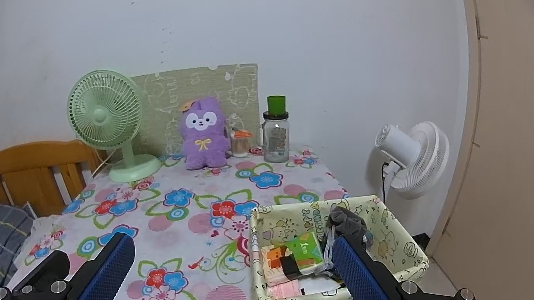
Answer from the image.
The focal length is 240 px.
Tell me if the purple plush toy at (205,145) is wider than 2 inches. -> Yes
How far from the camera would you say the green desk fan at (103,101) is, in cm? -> Estimated at 50.8 centimeters.
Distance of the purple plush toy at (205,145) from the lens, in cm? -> The depth is 66.3 centimeters.
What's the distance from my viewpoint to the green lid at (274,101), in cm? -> Somewhere near 62.2 centimeters.
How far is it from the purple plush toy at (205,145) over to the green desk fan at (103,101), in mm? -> Looks like 301 millimeters.
